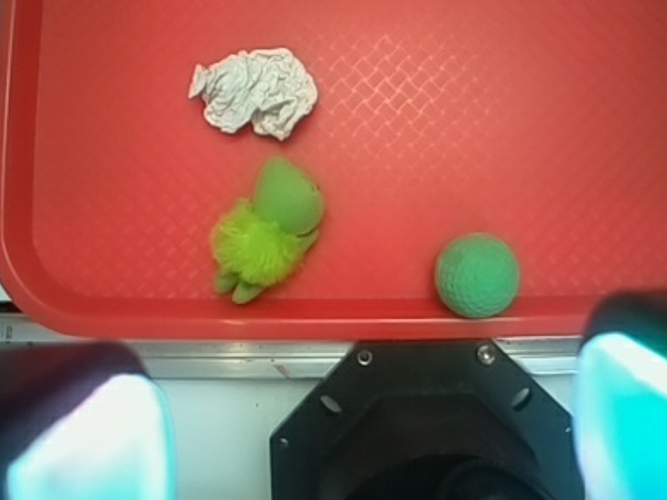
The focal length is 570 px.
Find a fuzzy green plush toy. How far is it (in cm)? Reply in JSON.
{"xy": [268, 232], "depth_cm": 27.0}
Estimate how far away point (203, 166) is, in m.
0.297
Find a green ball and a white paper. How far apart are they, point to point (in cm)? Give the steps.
Green ball: at (476, 275), depth ~ 26.8 cm
White paper: at (258, 91), depth ~ 29.1 cm
Offset across the image ~ 14.2 cm
Depth offset = 29.1 - 26.8 = 2.3 cm
Total distance = sqrt(offset across the image**2 + depth offset**2) = sqrt(14.2**2 + 2.3**2) = 14.4 cm
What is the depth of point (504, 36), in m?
0.306
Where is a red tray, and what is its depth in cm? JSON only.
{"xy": [579, 17], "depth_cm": 30.8}
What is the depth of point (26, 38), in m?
0.296
